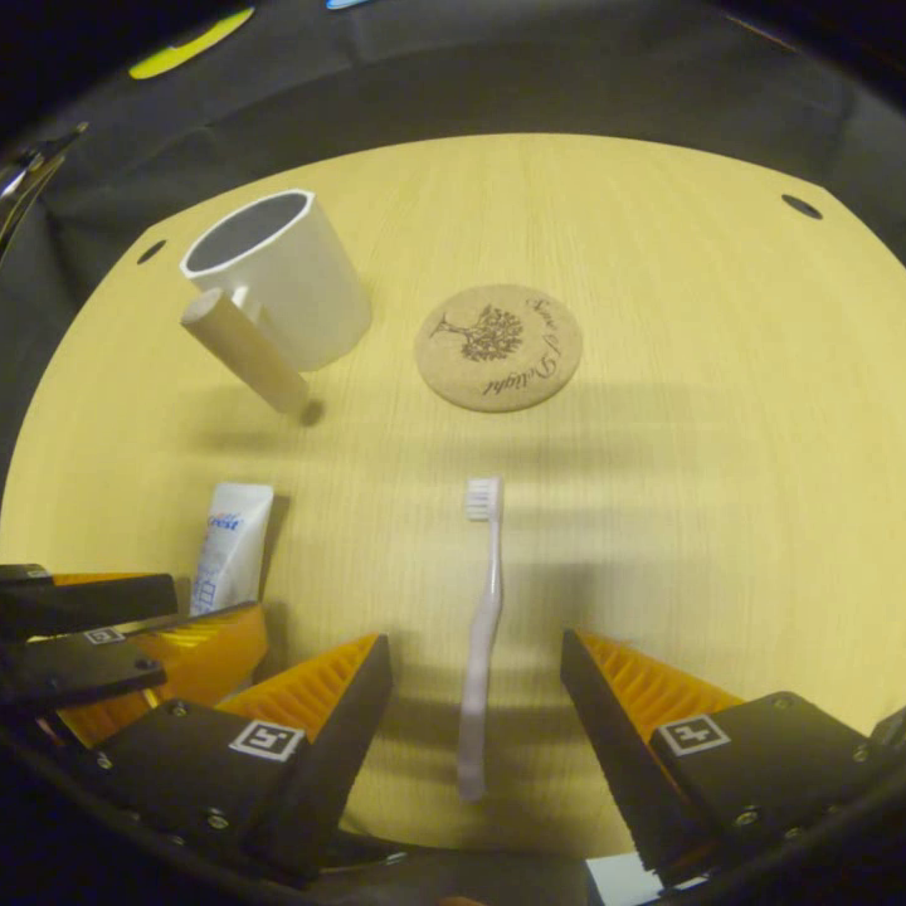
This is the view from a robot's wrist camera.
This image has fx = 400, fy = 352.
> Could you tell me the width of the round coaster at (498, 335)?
Around 7.9 cm across.
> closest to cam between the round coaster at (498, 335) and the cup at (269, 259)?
Pretty sure it's the cup.
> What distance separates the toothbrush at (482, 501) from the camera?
About 16.0 cm from the camera.
